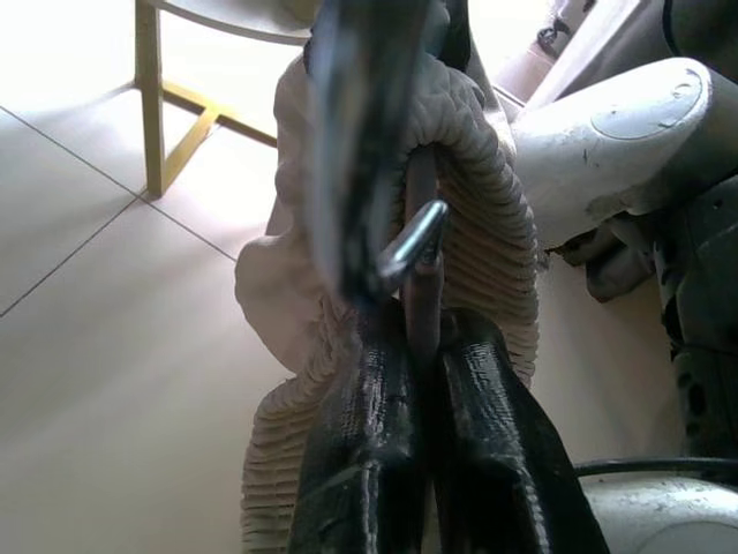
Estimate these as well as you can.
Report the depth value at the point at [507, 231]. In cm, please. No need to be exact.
Around 12cm.

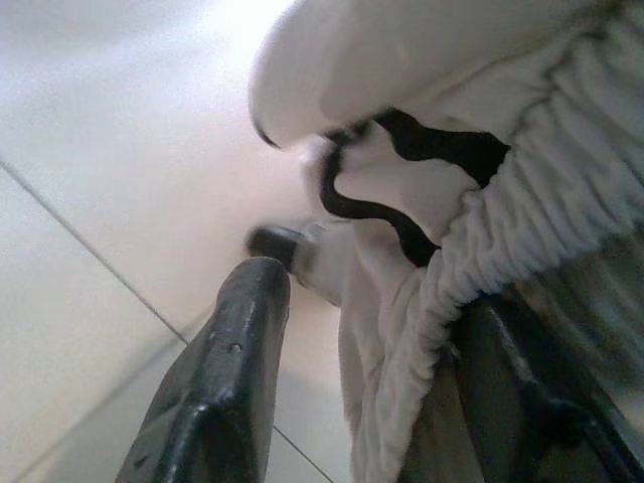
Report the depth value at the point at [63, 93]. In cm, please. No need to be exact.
Around 57cm.

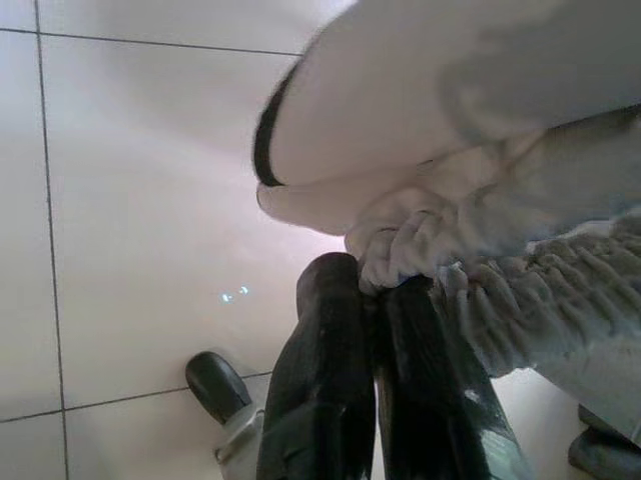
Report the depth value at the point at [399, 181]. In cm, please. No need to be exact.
Around 8cm.

